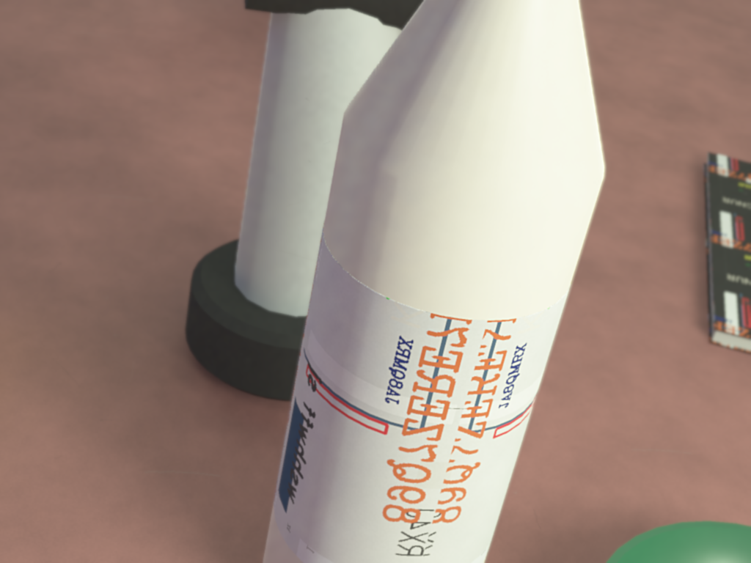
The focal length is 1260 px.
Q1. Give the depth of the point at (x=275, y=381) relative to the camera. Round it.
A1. about 53cm

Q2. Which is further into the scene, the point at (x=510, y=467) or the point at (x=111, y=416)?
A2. the point at (x=111, y=416)

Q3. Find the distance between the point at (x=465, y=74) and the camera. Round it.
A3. about 32cm

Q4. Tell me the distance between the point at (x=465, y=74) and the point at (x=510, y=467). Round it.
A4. about 14cm

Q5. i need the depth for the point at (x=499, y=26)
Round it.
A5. about 32cm

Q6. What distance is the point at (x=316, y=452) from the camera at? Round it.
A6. about 39cm

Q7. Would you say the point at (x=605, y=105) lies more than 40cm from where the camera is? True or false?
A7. true

